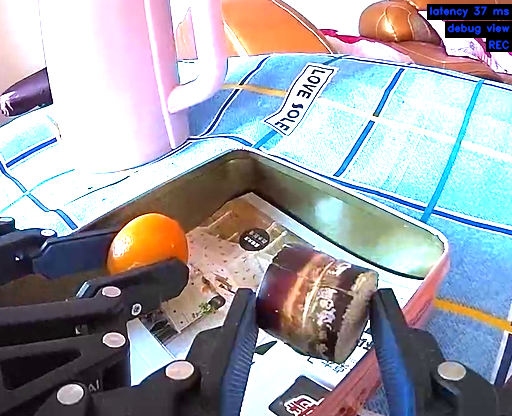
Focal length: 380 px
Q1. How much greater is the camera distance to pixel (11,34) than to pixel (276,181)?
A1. 1.393 m

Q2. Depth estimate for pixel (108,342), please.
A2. 0.098 m

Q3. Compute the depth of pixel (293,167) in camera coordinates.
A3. 0.215 m

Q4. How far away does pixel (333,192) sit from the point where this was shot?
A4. 0.198 m

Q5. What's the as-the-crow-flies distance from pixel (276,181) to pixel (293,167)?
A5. 0.023 m

